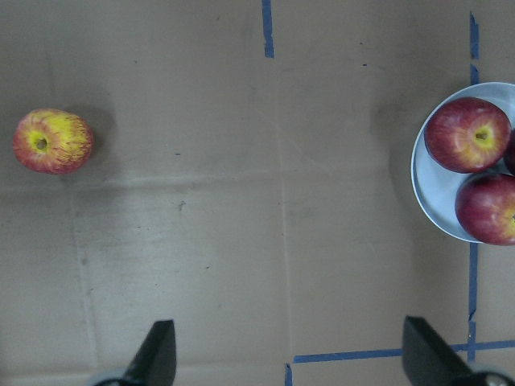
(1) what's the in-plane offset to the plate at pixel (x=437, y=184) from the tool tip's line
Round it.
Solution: Right: 20 centimeters, then up: 4 centimeters.
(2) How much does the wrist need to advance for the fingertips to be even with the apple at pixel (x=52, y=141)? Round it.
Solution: 22 centimeters.
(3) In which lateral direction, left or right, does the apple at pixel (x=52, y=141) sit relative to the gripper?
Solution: Left.
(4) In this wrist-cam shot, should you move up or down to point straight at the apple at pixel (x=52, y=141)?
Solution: Up.
